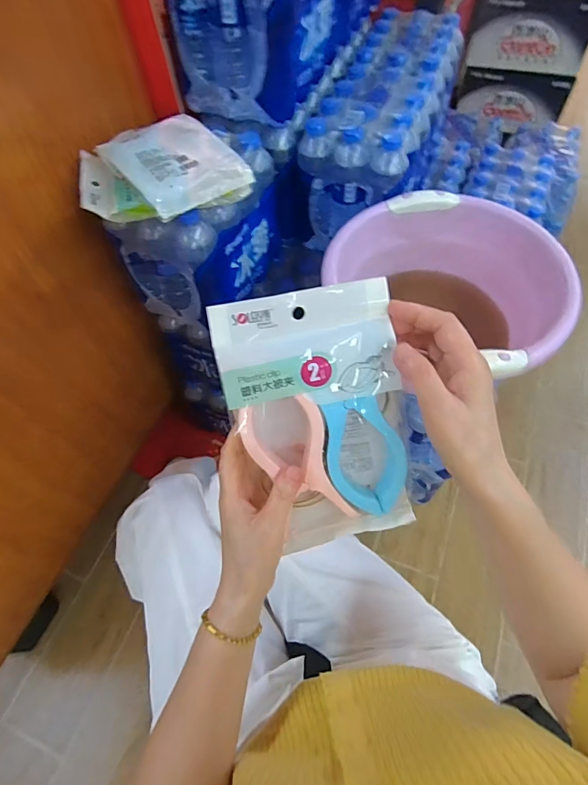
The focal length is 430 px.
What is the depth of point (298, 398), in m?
0.330
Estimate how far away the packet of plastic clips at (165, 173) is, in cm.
56.1
